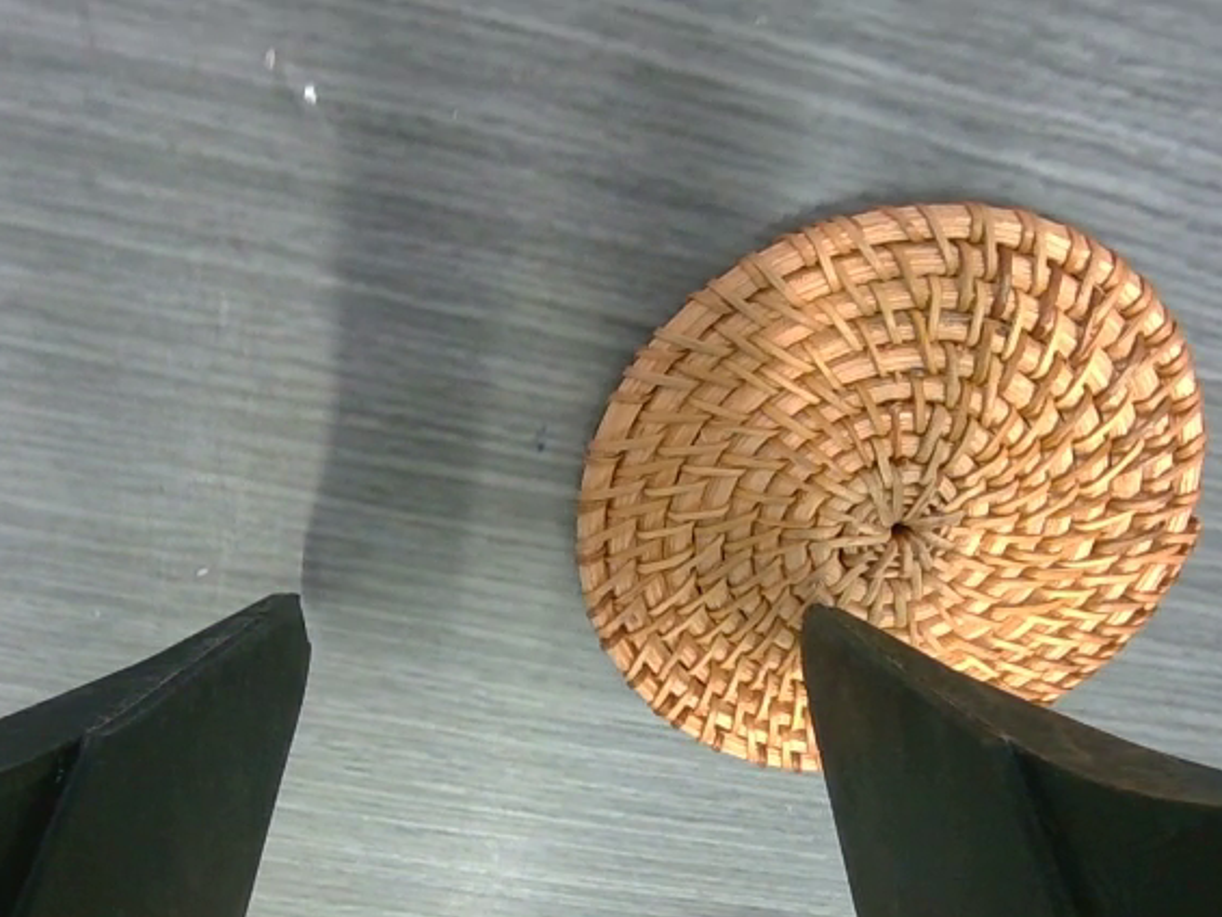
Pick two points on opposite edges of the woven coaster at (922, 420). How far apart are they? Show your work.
Actual span ≈ 10.4 cm
Edge pixels: (579, 565), (1196, 387)
Span in the image = √((1196 − 579)² + (565 − 387)²) = 642 px
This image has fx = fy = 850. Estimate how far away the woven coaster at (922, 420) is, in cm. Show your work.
Depth = focal length × actual span / span in the image = 850 × 10.4 / 642 = 13.8 cm
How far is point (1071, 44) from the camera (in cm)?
11.7
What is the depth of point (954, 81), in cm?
11.9
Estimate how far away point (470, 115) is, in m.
0.121
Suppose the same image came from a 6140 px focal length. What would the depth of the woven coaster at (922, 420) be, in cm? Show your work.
Depth = focal length × actual span / span in the image = 6140 × 10.4 / 642 = 99.5 cm
